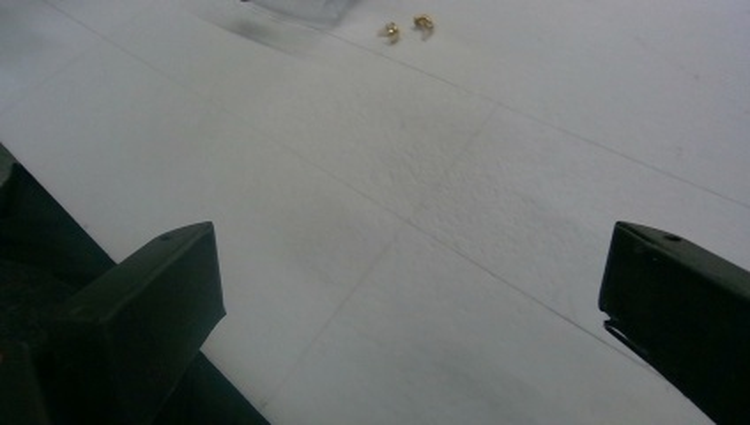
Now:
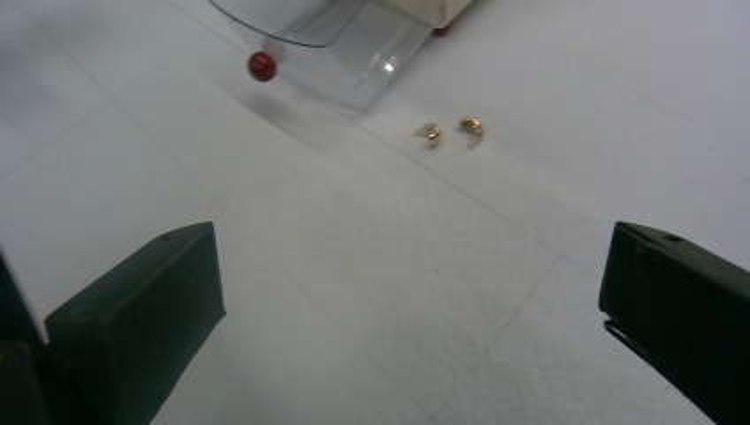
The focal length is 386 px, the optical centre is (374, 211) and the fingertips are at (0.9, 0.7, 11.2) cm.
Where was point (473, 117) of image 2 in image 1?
[425, 15]
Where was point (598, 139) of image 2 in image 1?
[526, 22]
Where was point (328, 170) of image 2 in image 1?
[307, 69]
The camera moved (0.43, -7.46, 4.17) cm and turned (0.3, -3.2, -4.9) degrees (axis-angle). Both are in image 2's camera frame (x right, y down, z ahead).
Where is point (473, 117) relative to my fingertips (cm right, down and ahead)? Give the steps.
In image 1: (425, 15)
Lens distortion: small
With the camera's turn undone = (425, 15) rotated by (-0.3, 3.2, 4.9) degrees = (464, 22)
Parallax in y = 22 - 117 = -95 px
Pixels from centre = 22 - 211 = -189 px
Depth = (focal length * move down - pixels from centre * move ahead) / parallax = (386 * (-7.46) - (-189) * 4.17) / (-95) = (-2879.56 - (-788.13)) / (-95) = -2091.43 / (-95) = 22.0 cm
Right of the camera = (x - centre x) * depth / focal length = (473 - 374) * 22.0 / 386 = 5.6 cm
Down from the camera = (y - centre y) * depth / focal length = (117 - 211) * 22.0 / 386 = -5.4 cm
From the fingertips = (right, down, depth) - fingertips = (5.6, -5.4, 22.0) - (0.9, 0.7, 11.2) = (4.7, -6.1, 10.8) cm
Between the fingers? no
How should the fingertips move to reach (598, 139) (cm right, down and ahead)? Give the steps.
In image 1: (526, 22)
Lens distortion: small
With the camera's turn undone = (526, 22) rotated by (-0.3, 3.2, 4.9) degrees = (567, 35)
Parallax in y = 35 - 139 = -104 px
Pixels from centre = 35 - 211 = -176 px
Depth = (focal length * move down - pixels from centre * move ahead) / parallax = (386 * (-7.46) - (-176) * 4.17) / (-104) = (-2879.56 - (-733.92)) / (-104) = -2145.64 / (-104) = 20.6 cm
Right of the camera = (x - centre x) * depth / focal length = (598 - 374) * 20.6 / 386 = 12.0 cm
Down from the camera = (y - centre y) * depth / focal length = (139 - 211) * 20.6 / 386 = -3.8 cm
From the fingertips = (right, down, depth) - fingertips = (12.0, -3.8, 20.6) - (0.9, 0.7, 11.2) = (11.1, -4.5, 9.4) cm
Between the fingers? no
